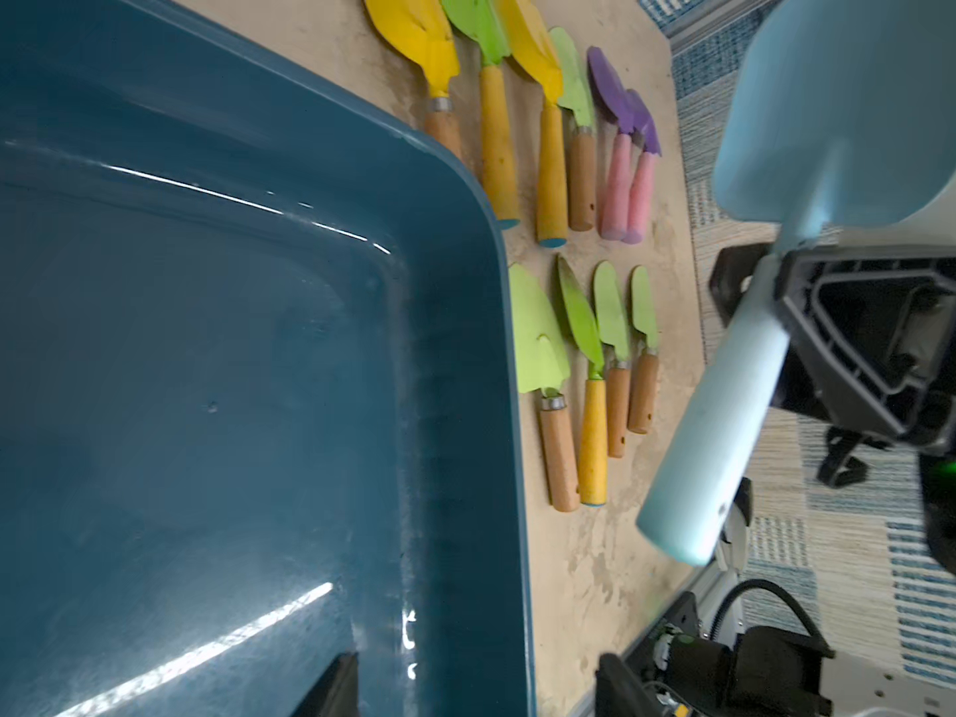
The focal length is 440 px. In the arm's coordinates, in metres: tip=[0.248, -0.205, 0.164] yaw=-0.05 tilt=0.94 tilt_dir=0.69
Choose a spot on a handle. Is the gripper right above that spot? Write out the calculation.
Handle: pixel (715, 427)
Where the gripper would land: (251, 535)
Offset right in the picture ~ 0.094 m
Offset up in the picture ~ 0.043 m
Picture right, in the arm's axes = (cos(yaw), sin(yaw)) = (cos(-0.05), sin(-0.05)) = (0.999, -0.050)
Picture up, in the arm's axes = (-sin(yaw), cos(yaw)) = (0.050, 0.999)
Move = offset right * picture right + offset up * picture up = 0.094 * (0.999, -0.050) + 0.043 * (0.050, 0.999) = (0.096, 0.038) m
New position = tip + move = (0.248, -0.205) + (0.096, 0.038) = (0.344, -0.167) m
Length of the move = sqrt(0.096**2 + 0.038**2) = 0.103 m
Lined up (within 0.02 m)? 0.103 >= 0.02, so no
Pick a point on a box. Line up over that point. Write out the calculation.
Box: pixel (142, 343)
Where the gripper would land: (251, 535)
Offset right in the picture ~ -0.044 m
Offset up in the picture ~ 0.074 m
Picture right, in the arm's axes = (cos(yaw), sin(yaw)) = (cos(-0.05), sin(-0.05)) = (0.999, -0.050)
Picture up, in the arm's axes = (-sin(yaw), cos(yaw)) = (0.050, 0.999)
Move = offset right * picture right + offset up * picture up = -0.044 * (0.999, -0.050) + 0.074 * (0.050, 0.999) = (-0.040, 0.076) m
New position = tip + move = (0.248, -0.205) + (-0.040, 0.076) = (0.208, -0.129) m
Length of the move = sqrt((-0.040)**2 + 0.076**2) = 0.086 m
Lined up already (within 0.02 m)? 0.086 >= 0.02, so no
